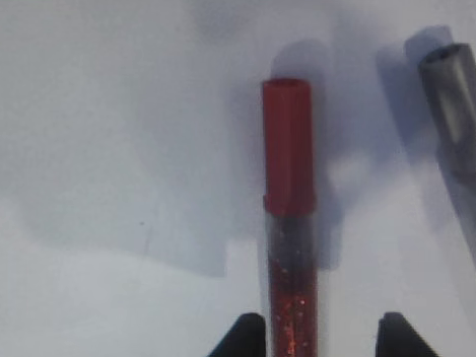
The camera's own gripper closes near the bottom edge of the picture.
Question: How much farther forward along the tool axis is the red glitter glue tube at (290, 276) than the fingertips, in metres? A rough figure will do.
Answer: About 0.02 metres along the axis.

